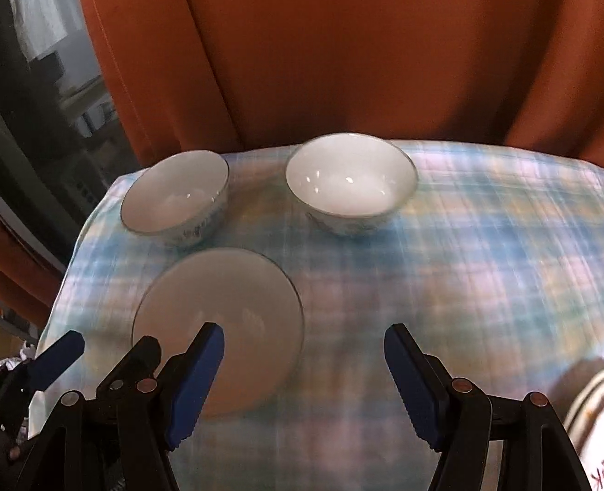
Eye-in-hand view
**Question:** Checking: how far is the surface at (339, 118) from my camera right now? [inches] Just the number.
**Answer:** 14.3

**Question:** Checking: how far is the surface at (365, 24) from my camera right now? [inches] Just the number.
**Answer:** 9.6

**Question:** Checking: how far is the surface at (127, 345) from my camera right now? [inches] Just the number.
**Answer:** 9.2

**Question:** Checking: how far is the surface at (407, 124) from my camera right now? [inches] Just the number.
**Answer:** 14.3

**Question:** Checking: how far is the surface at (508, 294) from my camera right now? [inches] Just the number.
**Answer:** 9.1

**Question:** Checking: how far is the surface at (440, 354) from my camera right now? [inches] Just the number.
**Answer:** 8.3

